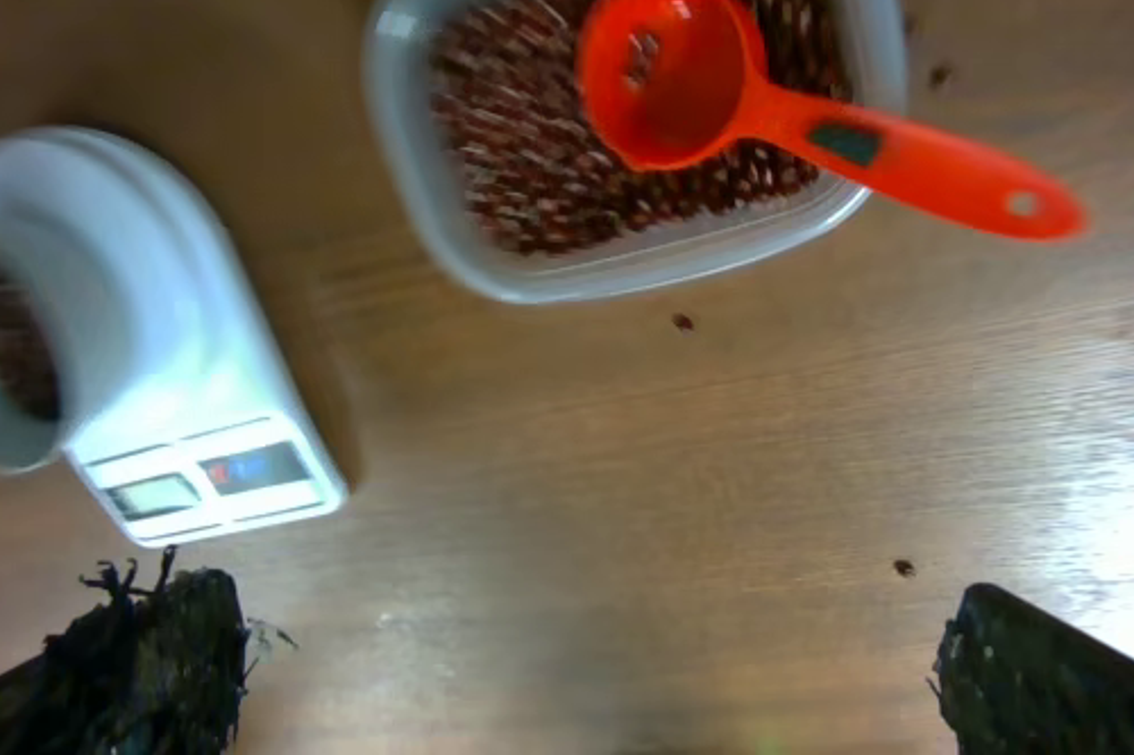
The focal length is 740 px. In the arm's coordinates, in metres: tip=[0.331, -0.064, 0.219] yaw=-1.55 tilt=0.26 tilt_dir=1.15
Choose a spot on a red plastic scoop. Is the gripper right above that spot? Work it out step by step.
Red plastic scoop: at (679, 89)
Going straight down, the gripper lands at: (734, 260)
Error right in the picture ≈ -0.018 m
Error up in the picture ≈ 0.066 m
Picture right, in the arm's axes = (cos(yaw), sin(yaw)) = (cos(-1.55), sin(-1.55)) = (0.021, -1.000)
Picture up, in the arm's axes = (-sin(yaw), cos(yaw)) = (1.000, 0.021)
Move = error right × picture right + error up × picture up = -0.018 × (0.021, -1.000) + 0.066 × (1.000, 0.021) = (0.066, 0.019) m
Target = tip + move = (0.331, -0.064) + (0.066, 0.019) = (0.397, -0.045) m
Distance to move = √(0.066² + 0.019²) = 0.069 m
Lined up (within 0.02 m)? 0.069 ≥ 0.02, so no
